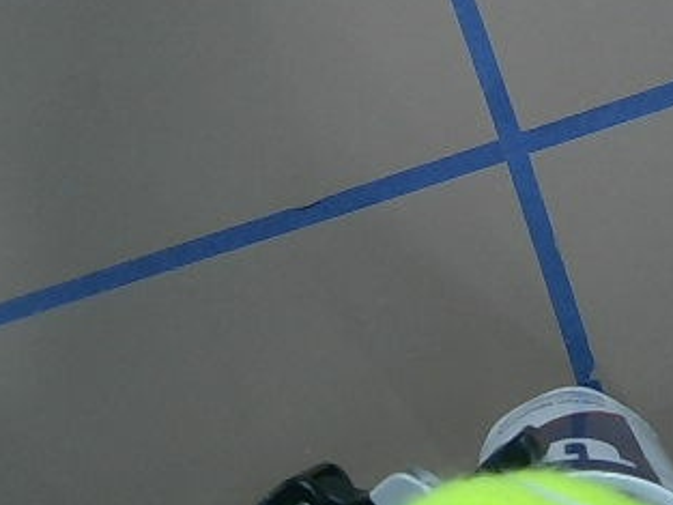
### Let me know the depth of the surface at (112, 9).
465 mm

### Estimate depth: the surface at (115, 495).
475 mm

### the surface at (5, 370) or the surface at (618, 377) nearer to camera
the surface at (618, 377)

### Is the surface at (437, 179) out past 730 mm from the camera?
no

### Along the viewing direction, how far away is the surface at (220, 3)?
453 mm

### Range to the surface at (237, 402)?
459 mm

